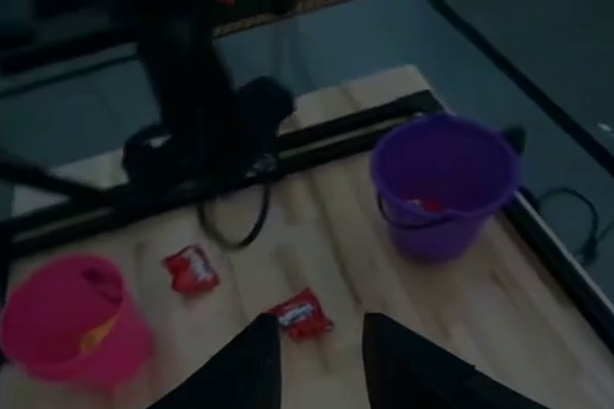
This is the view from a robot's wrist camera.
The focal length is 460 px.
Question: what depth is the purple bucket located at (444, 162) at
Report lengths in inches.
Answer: Roughly 24 inches from the viewpoint.

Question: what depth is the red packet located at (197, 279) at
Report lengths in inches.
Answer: Roughly 25 inches from the viewpoint.

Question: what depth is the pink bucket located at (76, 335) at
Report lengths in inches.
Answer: Roughly 23 inches from the viewpoint.

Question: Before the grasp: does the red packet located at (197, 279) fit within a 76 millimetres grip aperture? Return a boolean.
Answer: true

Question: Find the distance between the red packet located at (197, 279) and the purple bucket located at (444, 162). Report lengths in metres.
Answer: Close to 0.37 metres.

